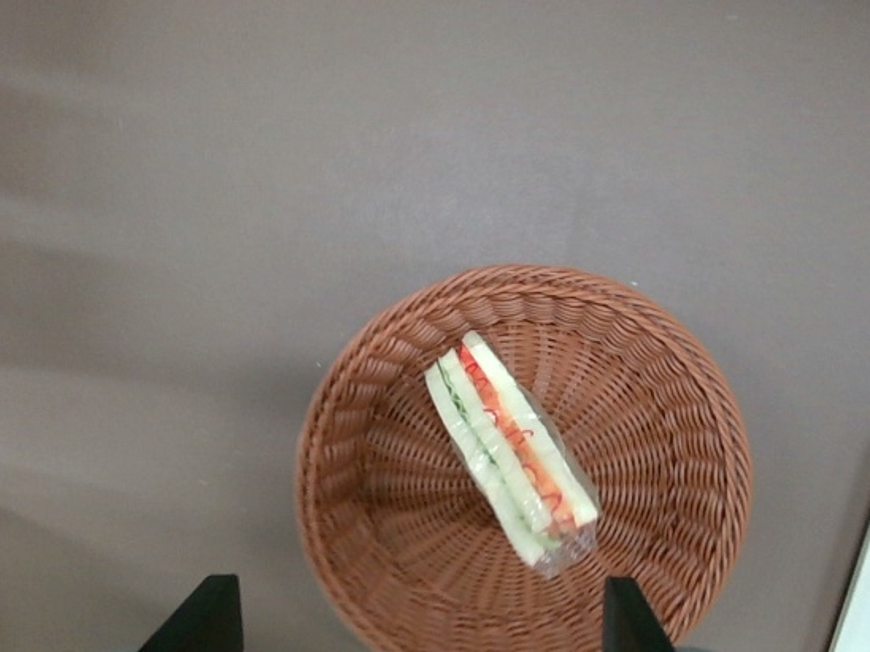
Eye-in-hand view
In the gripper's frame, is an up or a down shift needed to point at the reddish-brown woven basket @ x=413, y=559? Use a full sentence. In the end effector's frame, the vertical direction toward the reddish-brown woven basket @ x=413, y=559 is down.
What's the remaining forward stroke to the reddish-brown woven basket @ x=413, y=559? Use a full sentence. The along-axis distance from the fingertips to the reddish-brown woven basket @ x=413, y=559 works out to 26.8 cm.
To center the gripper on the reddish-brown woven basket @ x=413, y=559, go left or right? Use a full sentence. Compared with the jaws, the reddish-brown woven basket @ x=413, y=559 is off to the left.
